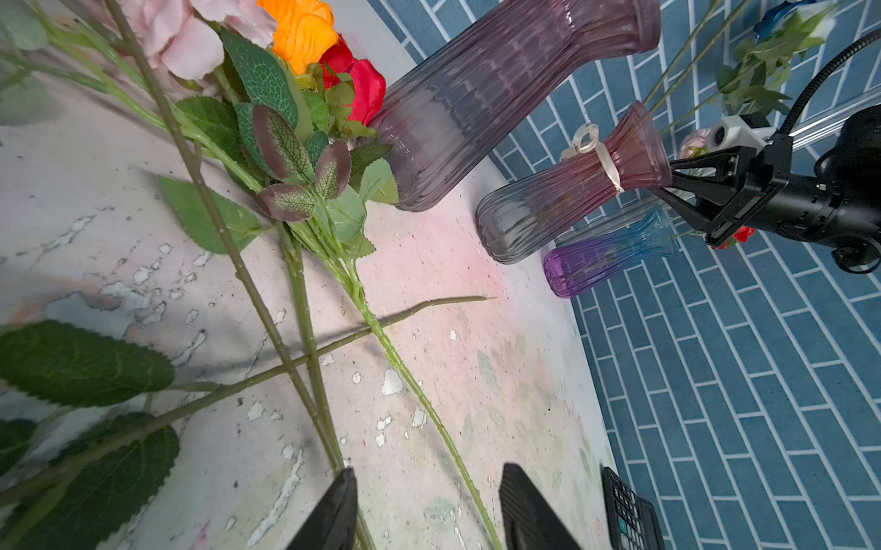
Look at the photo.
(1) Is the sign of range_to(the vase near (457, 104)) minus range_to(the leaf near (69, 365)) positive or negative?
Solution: positive
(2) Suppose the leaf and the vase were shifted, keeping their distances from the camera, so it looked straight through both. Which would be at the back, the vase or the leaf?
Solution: the vase
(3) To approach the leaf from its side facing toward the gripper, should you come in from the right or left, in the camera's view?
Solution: right
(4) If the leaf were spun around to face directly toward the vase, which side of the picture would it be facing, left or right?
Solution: right
